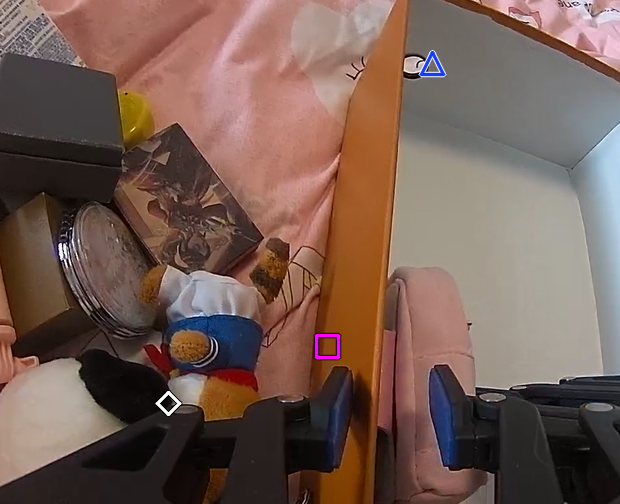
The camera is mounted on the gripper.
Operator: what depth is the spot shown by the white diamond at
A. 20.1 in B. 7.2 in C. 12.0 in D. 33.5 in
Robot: B.
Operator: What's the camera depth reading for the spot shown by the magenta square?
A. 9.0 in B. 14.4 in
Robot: A.
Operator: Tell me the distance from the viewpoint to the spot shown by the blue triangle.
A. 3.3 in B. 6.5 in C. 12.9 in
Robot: C.
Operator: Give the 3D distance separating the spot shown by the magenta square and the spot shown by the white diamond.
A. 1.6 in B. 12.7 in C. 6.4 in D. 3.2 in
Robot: D.
